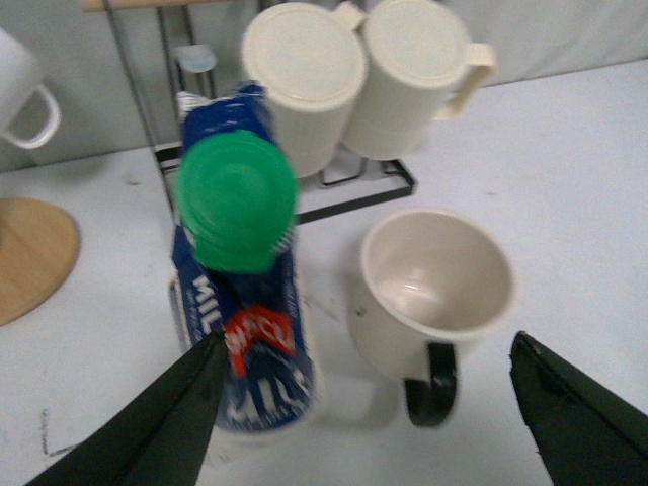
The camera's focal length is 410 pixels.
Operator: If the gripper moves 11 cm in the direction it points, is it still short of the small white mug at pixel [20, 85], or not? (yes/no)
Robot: yes
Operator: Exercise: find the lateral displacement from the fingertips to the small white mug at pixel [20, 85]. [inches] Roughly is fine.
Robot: left 8 in
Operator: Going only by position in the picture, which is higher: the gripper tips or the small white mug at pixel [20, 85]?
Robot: the small white mug at pixel [20, 85]
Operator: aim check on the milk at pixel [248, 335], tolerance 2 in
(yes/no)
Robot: yes
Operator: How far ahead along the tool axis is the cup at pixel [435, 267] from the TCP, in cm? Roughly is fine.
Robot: 18 cm
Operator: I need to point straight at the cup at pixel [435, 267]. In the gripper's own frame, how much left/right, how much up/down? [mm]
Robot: right 75 mm, down 93 mm
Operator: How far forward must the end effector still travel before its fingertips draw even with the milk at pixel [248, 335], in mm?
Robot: 16 mm
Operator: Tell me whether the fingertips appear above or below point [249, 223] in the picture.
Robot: below
